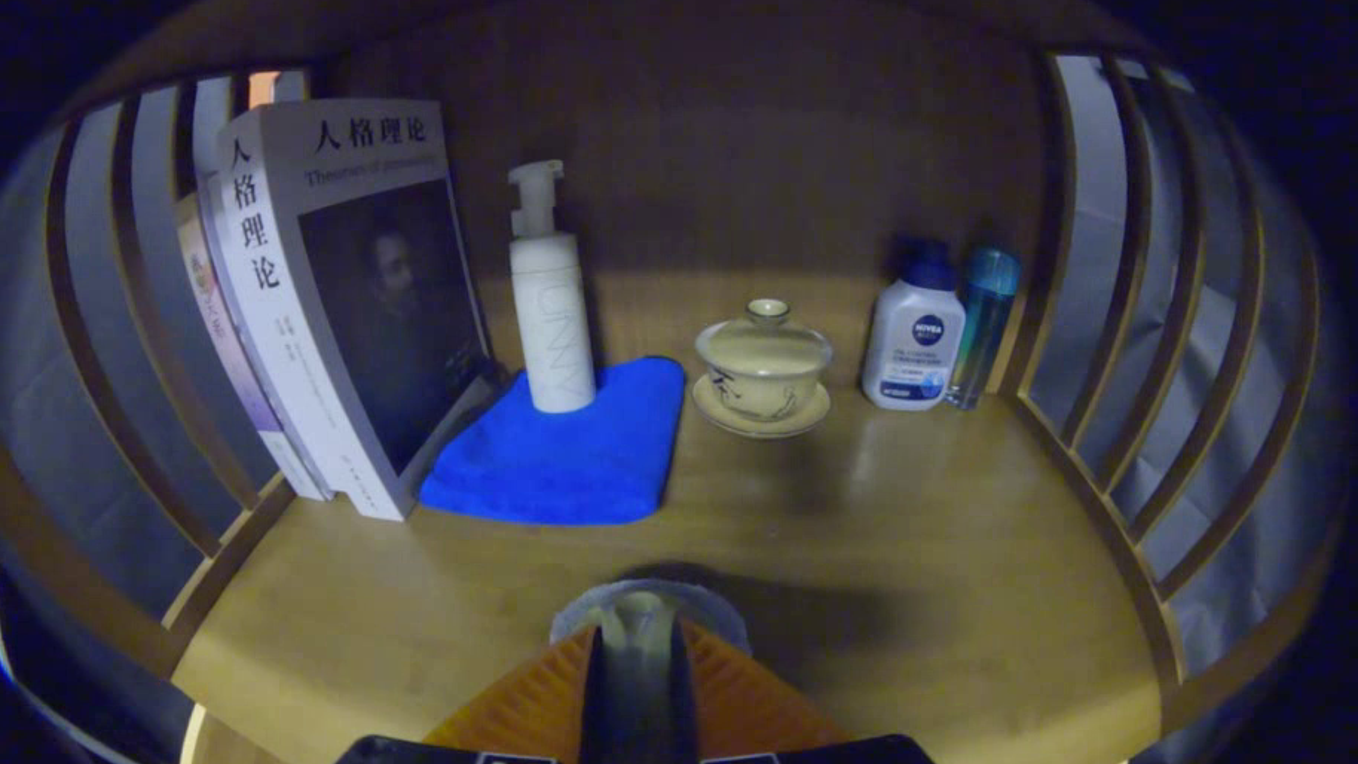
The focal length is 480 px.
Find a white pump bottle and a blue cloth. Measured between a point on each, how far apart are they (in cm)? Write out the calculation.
White pump bottle: pixel (547, 274), depth ~ 25.9 cm
Blue cloth: pixel (540, 467), depth ~ 24.7 cm
Difference across the image ~ 12.7 cm
Depth difference = 25.9 - 24.7 = 1.2 cm
Distance = sqrt(difference across the image**2 + depth difference**2) = sqrt(12.7**2 + 1.2**2) = 12.8 cm
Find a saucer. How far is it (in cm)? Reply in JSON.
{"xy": [764, 430], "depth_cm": 27.9}
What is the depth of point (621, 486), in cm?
24.0
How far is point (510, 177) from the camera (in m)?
0.23
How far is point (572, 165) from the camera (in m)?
0.25
